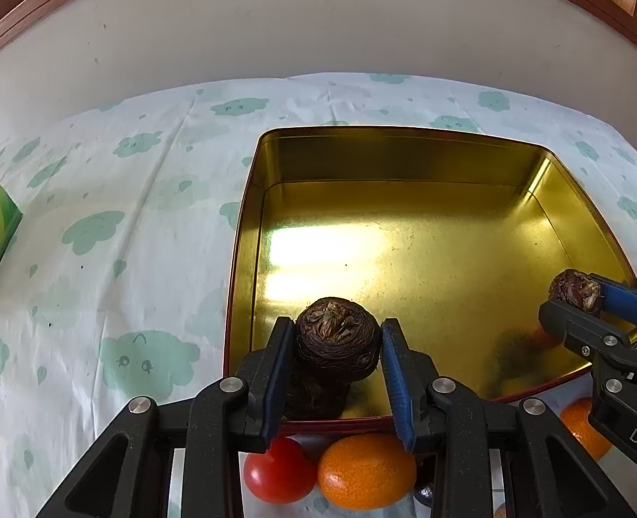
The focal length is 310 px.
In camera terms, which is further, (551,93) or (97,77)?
(551,93)

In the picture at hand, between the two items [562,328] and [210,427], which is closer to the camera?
[210,427]

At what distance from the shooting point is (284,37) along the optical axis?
417 mm

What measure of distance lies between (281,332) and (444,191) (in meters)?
0.18

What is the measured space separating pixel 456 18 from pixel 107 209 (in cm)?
58.7

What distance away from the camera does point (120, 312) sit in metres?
0.17

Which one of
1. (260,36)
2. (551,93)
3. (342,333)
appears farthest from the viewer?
(551,93)

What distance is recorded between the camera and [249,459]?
0.343 feet

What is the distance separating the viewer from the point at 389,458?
0.10 meters

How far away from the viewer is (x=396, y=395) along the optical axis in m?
0.09

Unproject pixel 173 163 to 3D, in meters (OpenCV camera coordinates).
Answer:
(-0.136, -0.087, 0.255)

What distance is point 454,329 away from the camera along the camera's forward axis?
0.16m

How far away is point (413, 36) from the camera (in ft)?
1.36

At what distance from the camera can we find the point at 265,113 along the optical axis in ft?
1.00

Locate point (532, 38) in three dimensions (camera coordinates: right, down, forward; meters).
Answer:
(0.413, -0.431, 0.378)

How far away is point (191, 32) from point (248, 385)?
55.6 cm

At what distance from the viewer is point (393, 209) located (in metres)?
0.21

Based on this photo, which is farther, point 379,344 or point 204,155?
point 204,155

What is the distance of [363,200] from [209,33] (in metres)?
0.44

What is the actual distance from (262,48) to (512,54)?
0.48 metres

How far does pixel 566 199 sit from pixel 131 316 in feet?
1.06

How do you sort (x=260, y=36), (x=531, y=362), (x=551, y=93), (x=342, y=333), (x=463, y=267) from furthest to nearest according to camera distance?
(x=551, y=93) → (x=260, y=36) → (x=463, y=267) → (x=531, y=362) → (x=342, y=333)

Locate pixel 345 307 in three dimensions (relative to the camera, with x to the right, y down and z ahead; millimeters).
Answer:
(10, 18, 113)
